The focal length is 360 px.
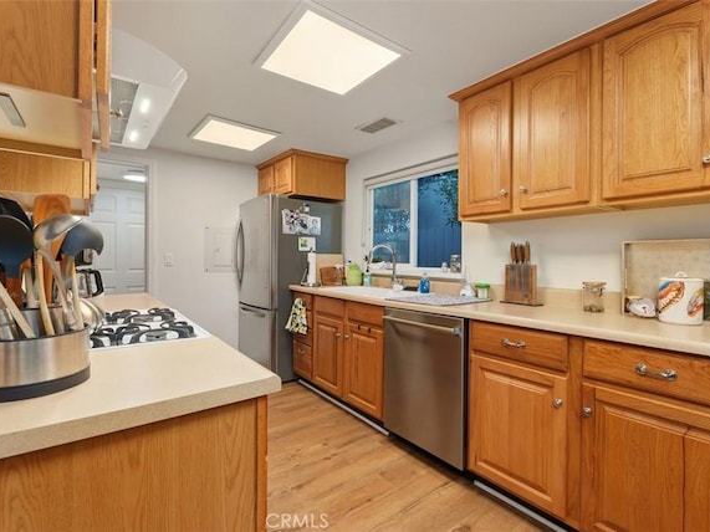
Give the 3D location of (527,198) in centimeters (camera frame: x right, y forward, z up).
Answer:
(91, 191, 36)

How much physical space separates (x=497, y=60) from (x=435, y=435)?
78.8 inches

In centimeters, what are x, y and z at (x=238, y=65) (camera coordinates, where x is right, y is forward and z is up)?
(-63, 192, 108)

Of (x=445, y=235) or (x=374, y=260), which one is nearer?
(x=445, y=235)

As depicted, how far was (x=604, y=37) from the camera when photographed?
1.61 m

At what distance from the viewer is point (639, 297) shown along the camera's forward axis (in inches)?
66.2

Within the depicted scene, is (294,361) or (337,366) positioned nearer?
(337,366)

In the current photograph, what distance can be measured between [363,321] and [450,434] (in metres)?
0.91

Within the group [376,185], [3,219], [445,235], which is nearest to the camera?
[3,219]

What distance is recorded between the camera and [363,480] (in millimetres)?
1843

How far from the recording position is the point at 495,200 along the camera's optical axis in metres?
2.05

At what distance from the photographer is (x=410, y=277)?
3.09 metres

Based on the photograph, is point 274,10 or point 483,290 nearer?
point 274,10

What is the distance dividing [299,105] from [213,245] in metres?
2.03

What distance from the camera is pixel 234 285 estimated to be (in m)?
3.96

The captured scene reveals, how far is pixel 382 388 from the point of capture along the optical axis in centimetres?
234

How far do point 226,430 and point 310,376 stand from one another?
2405mm

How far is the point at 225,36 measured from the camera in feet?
5.50

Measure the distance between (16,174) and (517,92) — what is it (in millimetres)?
2501

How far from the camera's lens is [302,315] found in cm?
313

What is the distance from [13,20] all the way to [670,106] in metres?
2.04

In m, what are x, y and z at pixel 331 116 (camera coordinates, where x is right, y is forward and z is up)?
(-0.17, 2.60, 1.09)

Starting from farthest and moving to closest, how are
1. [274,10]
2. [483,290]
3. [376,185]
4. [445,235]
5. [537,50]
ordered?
[376,185] > [445,235] > [483,290] > [537,50] > [274,10]
